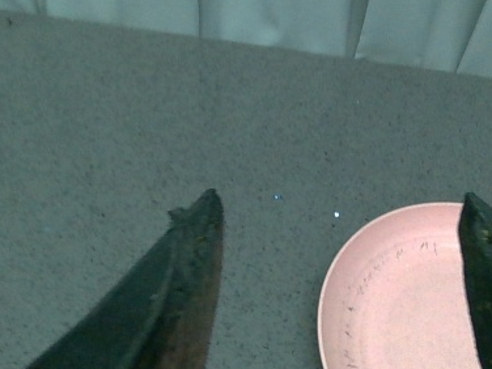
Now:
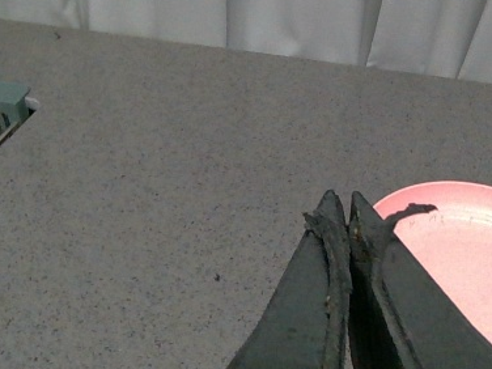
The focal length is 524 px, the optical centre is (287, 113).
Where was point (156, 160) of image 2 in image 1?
[106, 172]
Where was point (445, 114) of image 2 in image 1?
[442, 115]
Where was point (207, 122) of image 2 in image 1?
[169, 125]
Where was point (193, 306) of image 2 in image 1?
hidden
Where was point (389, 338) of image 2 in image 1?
on the gripper
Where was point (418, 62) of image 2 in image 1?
[412, 54]
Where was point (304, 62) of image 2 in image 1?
[285, 53]
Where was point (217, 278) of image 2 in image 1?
hidden
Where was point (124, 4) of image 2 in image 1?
out of view
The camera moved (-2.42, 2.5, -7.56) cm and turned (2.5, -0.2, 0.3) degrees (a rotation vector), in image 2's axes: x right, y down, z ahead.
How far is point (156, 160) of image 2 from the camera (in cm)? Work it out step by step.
In image 1: (106, 172)
Lens distortion: small
Corrected for the turn = (106, 172) rotated by (-2.5, 0.2, -0.3) degrees = (107, 196)
Parallax in x = 107 - 156 = -49 px
Pixels from centre = 107 - 287 = -180 px
Depth = (focal length * move right - pixels from centre * move ahead) / parallax = (524 * (-2.42) - (-180) * (-7.56)) / (-49) = (-1268.08 - 1360.8) / (-49) = -2628.88 / (-49) = 53.7 cm
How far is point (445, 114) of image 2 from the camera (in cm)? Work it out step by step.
In image 1: (442, 115)
Lens distortion: small
Corrected for the turn = (442, 115) rotated by (-2.5, 0.2, -0.3) degrees = (444, 137)
Parallax in y = 137 - 114 = 23 px
Pixels from centre = 137 - 113 = 24 px
Depth = (focal length * move down - pixels from centre * move ahead) / parallax = (524 * 2.5 - 24 * (-7.56)) / 23 = (1310 - (-181.44)) / 23 = 1491.44 / 23 = 64.8 cm
